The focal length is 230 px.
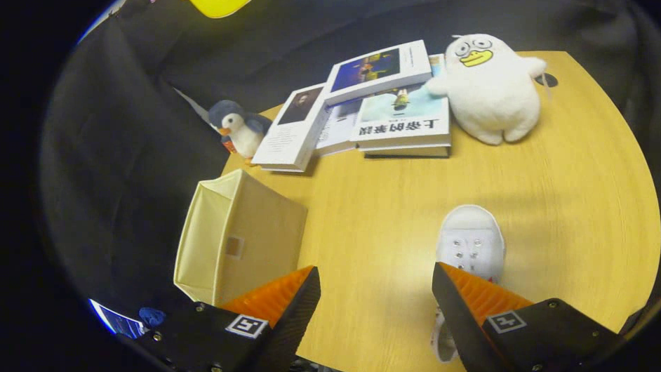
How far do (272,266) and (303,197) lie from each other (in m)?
0.19

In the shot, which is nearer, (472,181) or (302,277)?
(302,277)

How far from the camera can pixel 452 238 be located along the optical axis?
0.26 meters

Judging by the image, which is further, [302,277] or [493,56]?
[493,56]

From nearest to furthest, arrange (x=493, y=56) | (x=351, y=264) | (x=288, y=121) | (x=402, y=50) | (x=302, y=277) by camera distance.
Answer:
(x=302, y=277) < (x=493, y=56) < (x=351, y=264) < (x=402, y=50) < (x=288, y=121)

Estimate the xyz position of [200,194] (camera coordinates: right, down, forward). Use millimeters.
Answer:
(-305, 25, 475)

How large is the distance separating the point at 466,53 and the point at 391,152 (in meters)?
0.24

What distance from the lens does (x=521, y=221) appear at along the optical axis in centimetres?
23.9

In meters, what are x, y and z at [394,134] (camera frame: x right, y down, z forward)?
(0.100, -0.096, 0.353)

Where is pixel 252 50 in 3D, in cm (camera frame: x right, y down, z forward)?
(-31.4, -54.7, 66.4)

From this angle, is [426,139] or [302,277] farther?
[426,139]

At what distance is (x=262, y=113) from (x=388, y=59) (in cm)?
68.7

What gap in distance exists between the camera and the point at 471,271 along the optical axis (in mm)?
222

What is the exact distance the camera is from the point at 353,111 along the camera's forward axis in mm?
508

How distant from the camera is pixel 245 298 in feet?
0.34

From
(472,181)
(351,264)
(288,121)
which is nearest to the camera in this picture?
(472,181)

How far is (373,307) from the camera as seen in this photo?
31.0 cm

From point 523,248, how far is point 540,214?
0.208 ft

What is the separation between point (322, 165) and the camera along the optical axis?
52.9 centimetres

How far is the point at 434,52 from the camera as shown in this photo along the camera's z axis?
1.624ft

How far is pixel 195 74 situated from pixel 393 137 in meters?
1.03

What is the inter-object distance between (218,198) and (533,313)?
57.8 centimetres

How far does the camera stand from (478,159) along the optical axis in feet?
1.06
